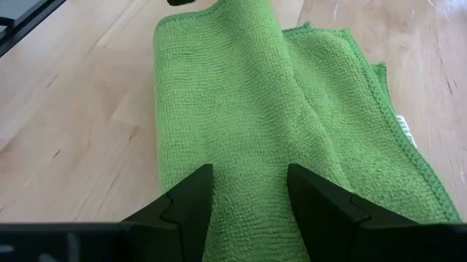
Right now, the green towel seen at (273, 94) is 46 millimeters from the gripper tips.
